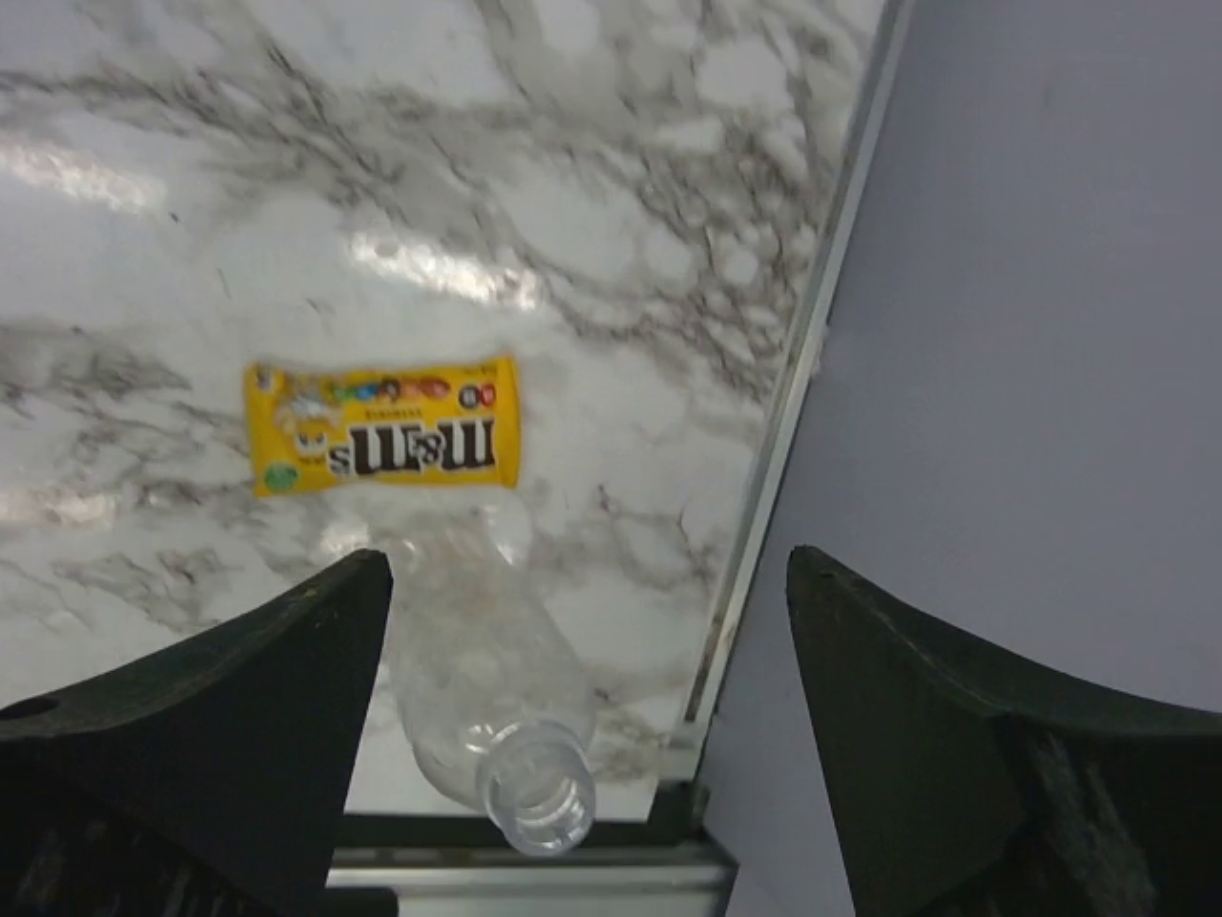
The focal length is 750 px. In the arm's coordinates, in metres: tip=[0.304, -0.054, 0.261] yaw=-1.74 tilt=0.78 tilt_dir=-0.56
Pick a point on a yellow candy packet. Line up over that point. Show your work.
Yellow candy packet: pixel (443, 425)
Spot straight below the gripper: (437, 431)
Error right in the image ~ 0.004 m
Error up in the image ~ 0.003 m
Image right, in the arm's axes = (cos(yaw), sin(yaw)) = (cos(-1.74), sin(-1.74)) = (-0.168, -0.986)
Image up, in the arm's axes = (-sin(yaw), cos(yaw)) = (0.986, -0.168)
Move = error right * image right + error up * image up = 0.004 * (-0.168, -0.986) + 0.003 * (0.986, -0.168) = (0.002, -0.004) m
Goal = tip + move = (0.304, -0.054) + (0.002, -0.004) = (0.306, -0.058) m
Distance to move = sqrt(0.002**2 + (-0.004)**2) = 0.004 m
Lined up before moving (within 0.02 m)? 0.004 < 0.02, so yes
